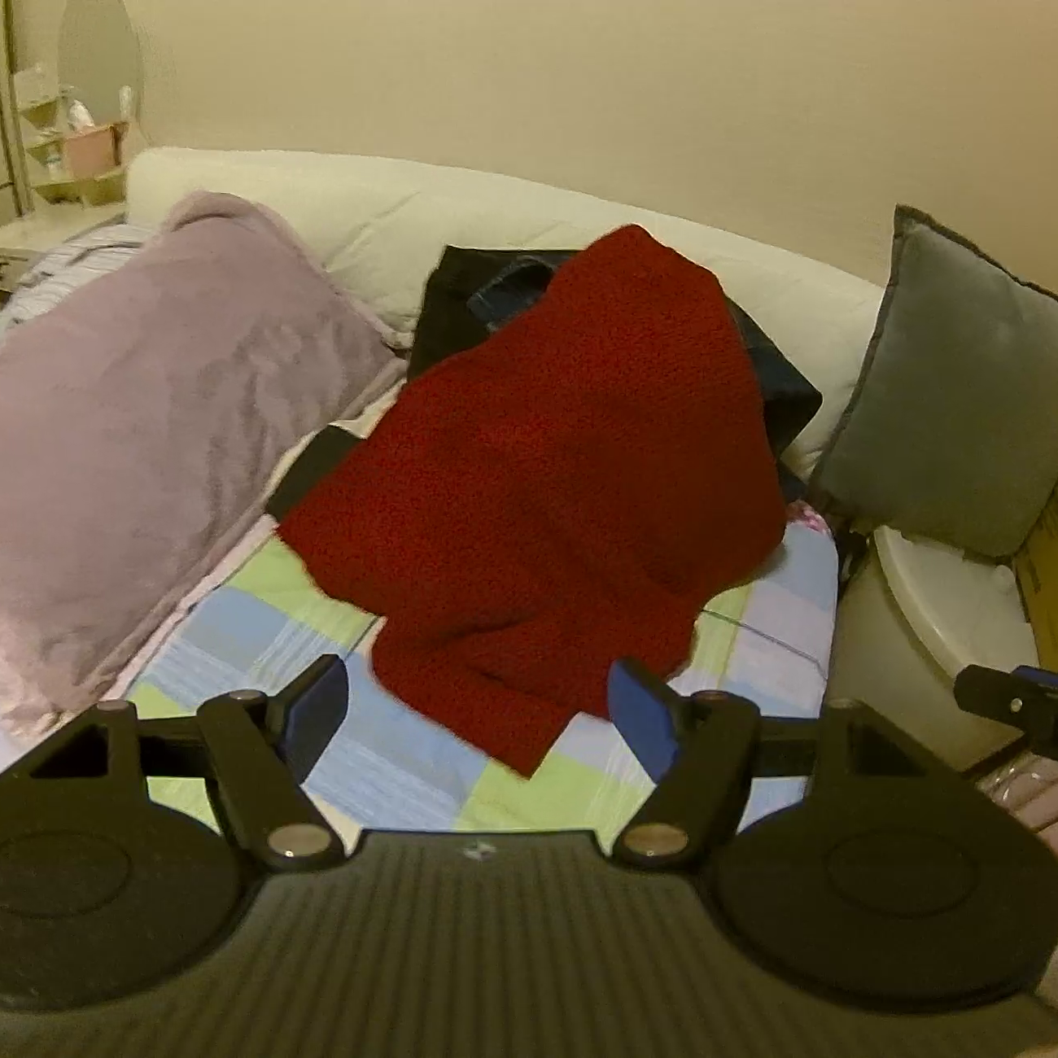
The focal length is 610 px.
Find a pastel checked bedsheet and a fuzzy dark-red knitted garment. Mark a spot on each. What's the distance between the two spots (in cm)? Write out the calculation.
Pastel checked bedsheet: at (264, 644), depth ≈ 57.3 cm
Fuzzy dark-red knitted garment: at (557, 481), depth ≈ 56.3 cm
Offset in the image plane ≈ 32.8 cm
Depth offset = 57.3 − 56.3 = 1.0 cm
Distance = √(offset in the image plane² + depth offset²) = √(32.8² + 1.0²) = 32.8 cm
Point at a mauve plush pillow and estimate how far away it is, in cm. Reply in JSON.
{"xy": [109, 456], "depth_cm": 58.4}
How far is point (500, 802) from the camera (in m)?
0.47
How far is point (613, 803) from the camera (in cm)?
46.2
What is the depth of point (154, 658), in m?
0.55
